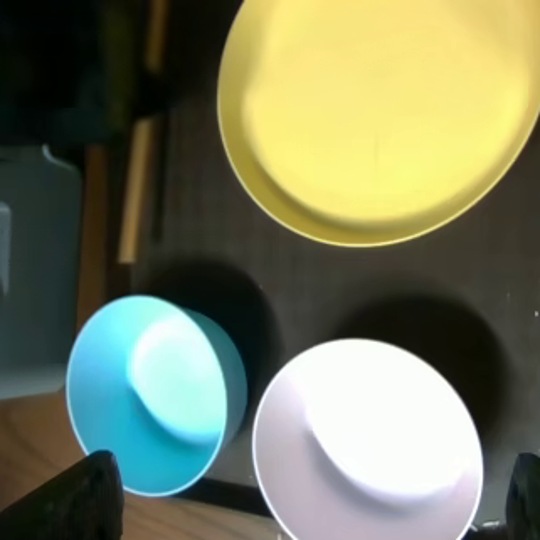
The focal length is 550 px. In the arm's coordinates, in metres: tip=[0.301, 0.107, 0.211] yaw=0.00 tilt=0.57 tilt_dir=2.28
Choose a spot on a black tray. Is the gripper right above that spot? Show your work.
Black tray: at (444, 295)
Going straight down, the gripper lands at: (466, 364)
Error right in the picture: about -0.011 m
Error up in the picture: about 0.038 m
Picture right, in the arm's axes = (cos(yaw), sin(yaw)) = (cos(0.00), sin(0.00)) = (1.000, 0.000)
Picture up, in the arm's axes = (-sin(yaw), cos(yaw)) = (0.000, 1.000)
Move = error right * picture right + error up * picture up = -0.011 * (1.000, 0.000) + 0.038 * (0.000, 1.000) = (-0.011, 0.038) m
Target = tip + move = (0.301, 0.107) + (-0.011, 0.038) = (0.290, 0.145) m
Length of the move = sqrt((-0.011)^2 + 0.038^2) = 0.040 m
Lined up (within 0.02 m)? 0.040 >= 0.02, so no
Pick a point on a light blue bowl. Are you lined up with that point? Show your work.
Light blue bowl: at (157, 397)
Going straight down, the gripper lands at: (466, 364)
Error right in the picture: about -0.206 m
Error up in the picture: about -0.033 m
Picture right, in the arm's axes = (cos(yaw), sin(yaw)) = (cos(0.00), sin(0.00)) = (1.000, 0.000)
Picture up, in the arm's axes = (-sin(yaw), cos(yaw)) = (0.000, 1.000)
Move = error right * picture right + error up * picture up = -0.206 * (1.000, 0.000) + (-0.033) * (0.000, 1.000) = (-0.206, -0.033) m
Target = tip + move = (0.301, 0.107) + (-0.206, -0.033) = (0.095, 0.074) m
Length of the move = sqrt((-0.206)^2 + (-0.033)^2) = 0.209 m
Lined up (within 0.02 m)? 0.209 >= 0.02, so no
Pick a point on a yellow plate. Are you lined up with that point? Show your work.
Yellow plate: at (382, 91)
Going straight down, the gripper lands at: (466, 364)
Error right in the picture: about -0.046 m
Error up in the picture: about 0.154 m
Picture right, in the arm's axes = (cos(yaw), sin(yaw)) = (cos(0.00), sin(0.00)) = (1.000, 0.000)
Picture up, in the arm's axes = (-sin(yaw), cos(yaw)) = (0.000, 1.000)
Move = error right * picture right + error up * picture up = -0.046 * (1.000, 0.000) + 0.154 * (0.000, 1.000) = (-0.046, 0.154) m
Target = tip + move = (0.301, 0.107) + (-0.046, 0.154) = (0.255, 0.261) m
Length of the move = sqrt((-0.046)^2 + 0.154^2) = 0.161 m
Lined up (within 0.02 m)? 0.161 >= 0.02, so no
